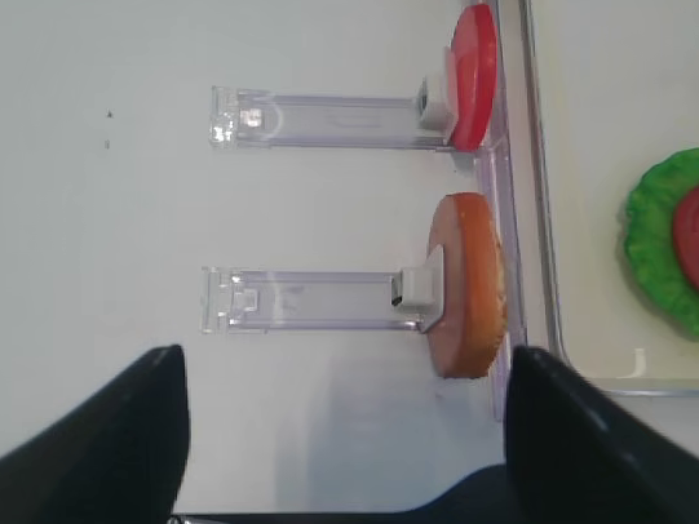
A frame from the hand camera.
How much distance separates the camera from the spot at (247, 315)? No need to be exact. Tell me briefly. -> Close to 36 cm.
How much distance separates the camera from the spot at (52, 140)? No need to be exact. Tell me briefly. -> Close to 38 cm.
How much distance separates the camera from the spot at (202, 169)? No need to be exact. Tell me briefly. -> Close to 38 cm.
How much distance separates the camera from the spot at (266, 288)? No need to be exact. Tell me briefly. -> Close to 37 cm.
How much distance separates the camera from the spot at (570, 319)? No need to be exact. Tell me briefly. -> Close to 38 cm.
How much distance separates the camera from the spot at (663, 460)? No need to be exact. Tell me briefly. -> Close to 8 cm.
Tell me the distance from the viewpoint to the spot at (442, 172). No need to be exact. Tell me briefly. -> Its depth is about 39 cm.
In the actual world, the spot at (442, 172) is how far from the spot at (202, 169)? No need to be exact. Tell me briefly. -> roughly 15 cm
